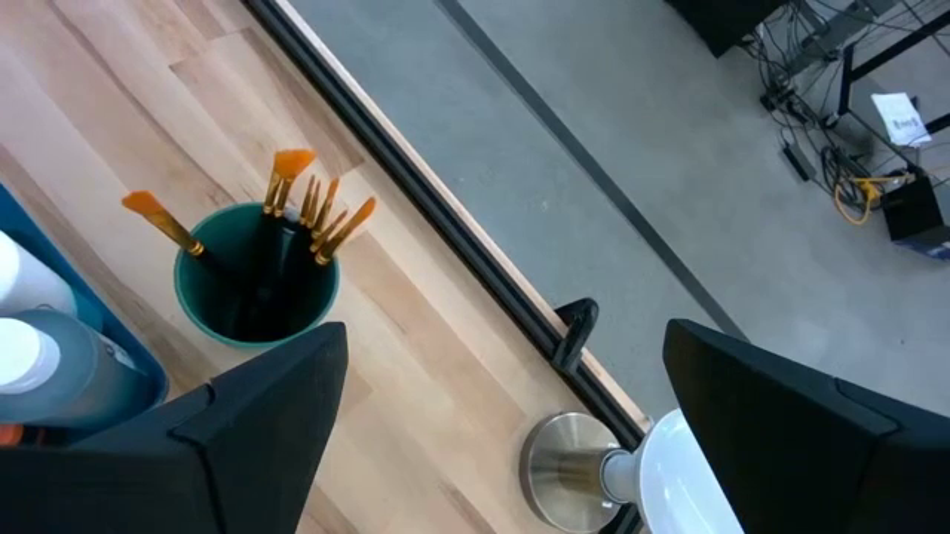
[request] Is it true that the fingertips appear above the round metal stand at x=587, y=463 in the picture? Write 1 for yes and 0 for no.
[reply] 1
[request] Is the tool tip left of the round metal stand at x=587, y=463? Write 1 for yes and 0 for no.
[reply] 1
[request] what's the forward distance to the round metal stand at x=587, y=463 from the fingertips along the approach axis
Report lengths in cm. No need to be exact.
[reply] ~21cm
